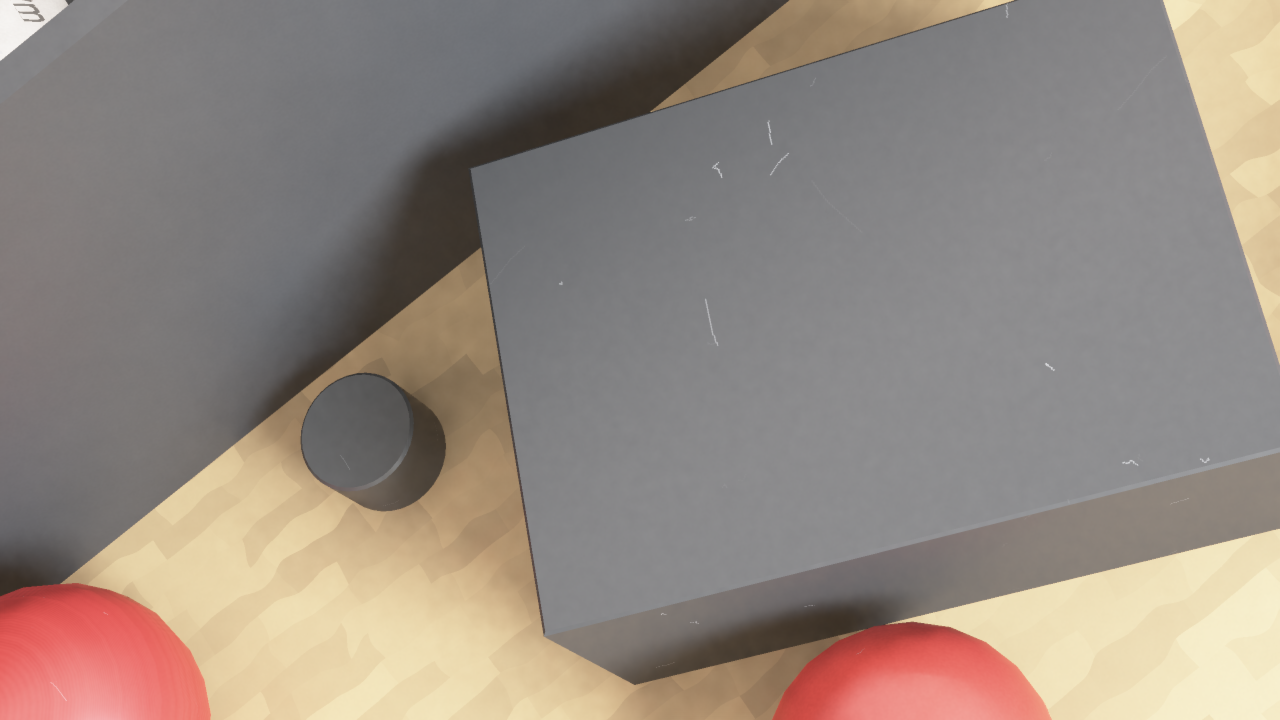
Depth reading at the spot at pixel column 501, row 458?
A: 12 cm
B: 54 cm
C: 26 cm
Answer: B
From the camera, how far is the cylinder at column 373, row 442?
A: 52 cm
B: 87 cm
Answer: A
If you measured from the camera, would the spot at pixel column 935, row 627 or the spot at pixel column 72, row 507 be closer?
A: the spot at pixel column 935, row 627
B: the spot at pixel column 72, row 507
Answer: A
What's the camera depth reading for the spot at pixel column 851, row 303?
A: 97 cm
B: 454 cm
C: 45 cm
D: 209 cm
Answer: C
